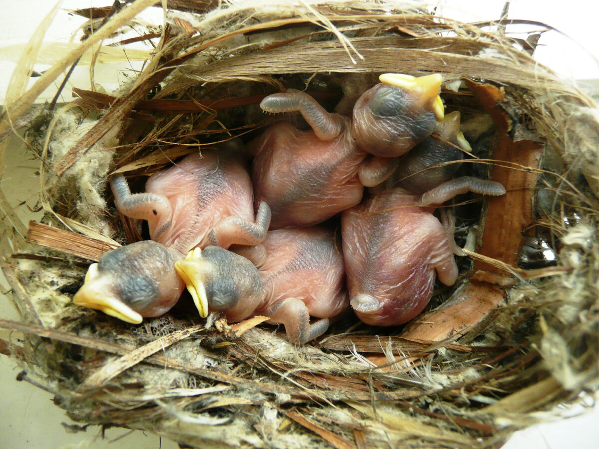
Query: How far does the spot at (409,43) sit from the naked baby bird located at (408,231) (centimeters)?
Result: about 2.7cm
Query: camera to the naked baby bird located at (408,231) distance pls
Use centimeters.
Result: about 6.9cm
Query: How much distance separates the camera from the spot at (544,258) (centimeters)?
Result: about 6.1cm
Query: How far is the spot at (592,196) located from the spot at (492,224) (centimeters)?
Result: about 1.3cm
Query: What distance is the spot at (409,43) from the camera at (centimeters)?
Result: about 5.8cm
